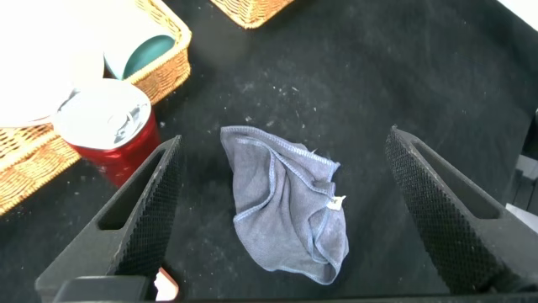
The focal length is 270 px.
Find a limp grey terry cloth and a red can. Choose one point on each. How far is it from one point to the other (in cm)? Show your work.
Limp grey terry cloth: at (290, 230), depth ≈ 29.1 cm
Red can: at (105, 123), depth ≈ 17.3 cm
Gap across the image ≈ 16.6 cm
Depth gap = 29.1 - 17.3 = 11.8 cm
Straight-line distance = √(gap across the image² + depth gap²) = √(16.6² + 11.8²) = 20.4 cm
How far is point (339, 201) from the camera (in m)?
0.31
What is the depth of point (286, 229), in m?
0.29
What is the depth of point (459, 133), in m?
0.44
